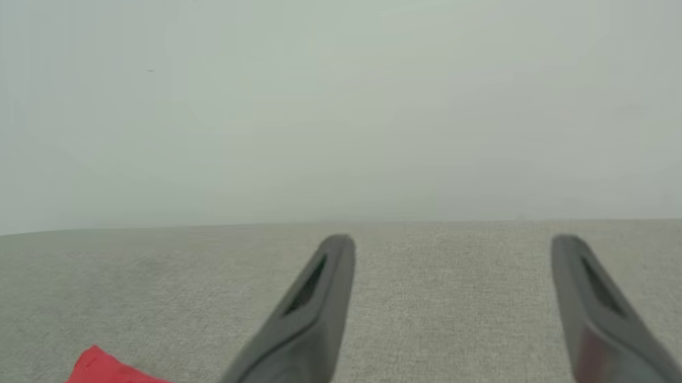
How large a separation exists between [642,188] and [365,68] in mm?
406

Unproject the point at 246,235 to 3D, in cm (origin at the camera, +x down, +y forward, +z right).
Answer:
(4.9, 58.3, -10.3)

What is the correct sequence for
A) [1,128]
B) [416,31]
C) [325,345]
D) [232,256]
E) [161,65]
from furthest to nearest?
[1,128], [161,65], [416,31], [232,256], [325,345]

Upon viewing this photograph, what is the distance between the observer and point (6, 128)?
35.87 inches

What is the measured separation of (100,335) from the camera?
442mm

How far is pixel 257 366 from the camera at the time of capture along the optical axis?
0.077m

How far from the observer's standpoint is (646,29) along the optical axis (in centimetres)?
53.6

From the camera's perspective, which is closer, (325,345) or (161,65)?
(325,345)

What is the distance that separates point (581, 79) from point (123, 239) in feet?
1.930

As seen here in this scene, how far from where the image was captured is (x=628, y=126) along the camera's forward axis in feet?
1.917

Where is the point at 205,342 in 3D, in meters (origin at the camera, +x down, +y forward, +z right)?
(0.117, 0.402, -0.102)

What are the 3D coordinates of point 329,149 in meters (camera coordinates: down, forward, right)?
(-0.060, 0.732, -0.015)

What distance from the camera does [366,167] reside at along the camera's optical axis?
726 millimetres

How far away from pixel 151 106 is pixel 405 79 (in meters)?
0.382

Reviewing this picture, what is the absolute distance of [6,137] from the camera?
3.017 ft

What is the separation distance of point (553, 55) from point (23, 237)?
72.2cm

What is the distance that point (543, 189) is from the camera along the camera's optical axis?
65.4 centimetres

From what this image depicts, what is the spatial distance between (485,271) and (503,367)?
12.0 centimetres

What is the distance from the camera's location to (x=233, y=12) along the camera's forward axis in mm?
695

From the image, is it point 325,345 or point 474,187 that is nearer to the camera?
point 325,345

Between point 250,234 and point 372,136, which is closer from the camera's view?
point 250,234

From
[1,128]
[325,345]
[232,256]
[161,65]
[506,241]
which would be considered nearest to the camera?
[325,345]

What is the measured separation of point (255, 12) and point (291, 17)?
0.049 m
